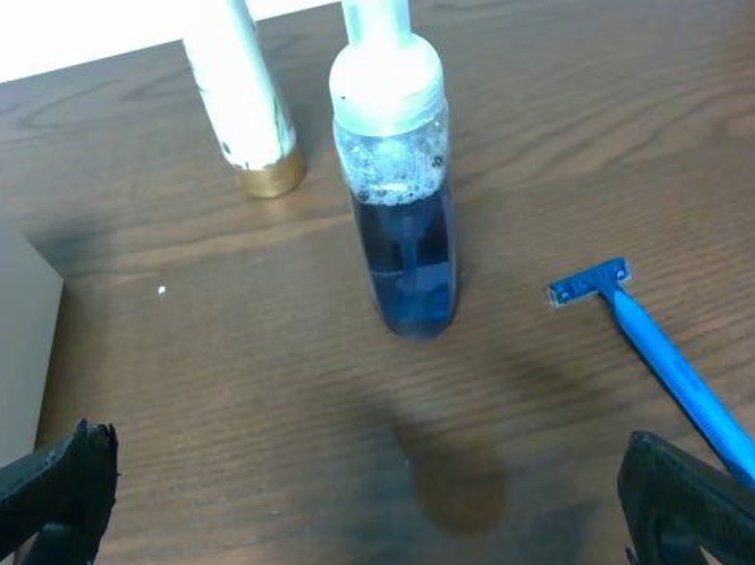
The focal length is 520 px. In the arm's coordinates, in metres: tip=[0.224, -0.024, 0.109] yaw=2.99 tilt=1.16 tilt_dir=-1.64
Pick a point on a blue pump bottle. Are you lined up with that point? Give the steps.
Blue pump bottle: at (399, 189)
Spot straight below the gripper: below the image
Gap right in the image ~ 0.007 m
Gap up in the image ~ 0.113 m
Image right, in the arm's axes = (cos(yaw), sin(yaw)) = (cos(2.99), sin(2.99)) = (-0.989, 0.151)
Image up, in the arm's axes = (-sin(yaw), cos(yaw)) = (-0.151, -0.989)
Move = gap right * image right + gap up * image up = 0.007 * (-0.989, 0.151) + 0.113 * (-0.151, -0.989) = (-0.024, -0.111) m
Target = tip + move = (0.224, -0.024) + (-0.024, -0.111) = (0.200, -0.135) m
Distance to move = sqrt((-0.024)**2 + (-0.111)**2) = 0.114 m
Lined up (within 0.02 m)? 0.114 >= 0.02, so no
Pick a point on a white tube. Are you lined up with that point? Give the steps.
White tube: at (236, 87)
Spot straight below the gripper: below the image
Gap right in the image ~ -0.083 m
Gap up in the image ~ 0.239 m
Image right, in the arm's axes = (cos(yaw), sin(yaw)) = (cos(2.99), sin(2.99)) = (-0.989, 0.151)
Image up, in the arm's axes = (-sin(yaw), cos(yaw)) = (-0.151, -0.989)
Move = gap right * image right + gap up * image up = -0.083 * (-0.989, 0.151) + 0.239 * (-0.151, -0.989) = (0.046, -0.249) m
Target = tip + move = (0.224, -0.024) + (0.046, -0.249) = (0.270, -0.273) m
Distance to move = sqrt(0.046**2 + (-0.249)**2) = 0.253 m
Lined up (within 0.02 m)? 0.253 >= 0.02, so no
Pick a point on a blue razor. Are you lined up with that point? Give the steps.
Blue razor: at (671, 372)
Spot straight below the gripper: below the image
Gap right in the image ~ 0.109 m
Gap up in the image ~ 0.077 m
Image right, in the arm's axes = (cos(yaw), sin(yaw)) = (cos(2.99), sin(2.99)) = (-0.989, 0.151)
Image up, in the arm's axes = (-sin(yaw), cos(yaw)) = (-0.151, -0.989)
Move = gap right * image right + gap up * image up = 0.109 * (-0.989, 0.151) + 0.077 * (-0.151, -0.989) = (-0.119, -0.060) m
Target = tip + move = (0.224, -0.024) + (-0.119, -0.060) = (0.105, -0.084) m
Distance to move = sqrt((-0.119)**2 + (-0.060)**2) = 0.133 m
Lined up (within 0.02 m)? 0.133 >= 0.02, so no
